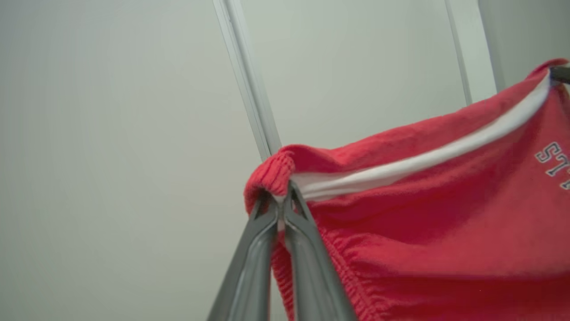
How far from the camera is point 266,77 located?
53.4 centimetres

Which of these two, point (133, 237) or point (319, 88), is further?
point (319, 88)

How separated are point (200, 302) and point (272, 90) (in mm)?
510

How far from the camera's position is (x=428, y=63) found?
0.68 meters

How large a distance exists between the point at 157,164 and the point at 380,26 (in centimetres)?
69.5

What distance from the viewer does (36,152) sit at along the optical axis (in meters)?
0.40

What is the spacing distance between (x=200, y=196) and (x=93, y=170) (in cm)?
21.3

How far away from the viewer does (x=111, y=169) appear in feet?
1.44

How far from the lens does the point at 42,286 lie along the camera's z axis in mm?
392

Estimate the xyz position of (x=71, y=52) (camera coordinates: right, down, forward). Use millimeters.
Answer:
(-414, -202, 411)

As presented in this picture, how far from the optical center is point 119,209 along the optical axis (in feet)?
1.45

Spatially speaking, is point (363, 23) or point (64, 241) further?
point (363, 23)

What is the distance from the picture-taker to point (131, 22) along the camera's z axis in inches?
17.24

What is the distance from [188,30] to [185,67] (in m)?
0.08

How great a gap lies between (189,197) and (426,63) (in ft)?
2.58

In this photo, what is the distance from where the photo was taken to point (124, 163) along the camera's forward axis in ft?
1.46

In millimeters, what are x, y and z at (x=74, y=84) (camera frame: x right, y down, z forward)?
(-409, -141, 416)

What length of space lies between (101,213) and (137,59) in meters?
0.32

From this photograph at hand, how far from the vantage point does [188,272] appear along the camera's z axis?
478 millimetres

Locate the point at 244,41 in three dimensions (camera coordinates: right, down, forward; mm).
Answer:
(-88, -266, 511)
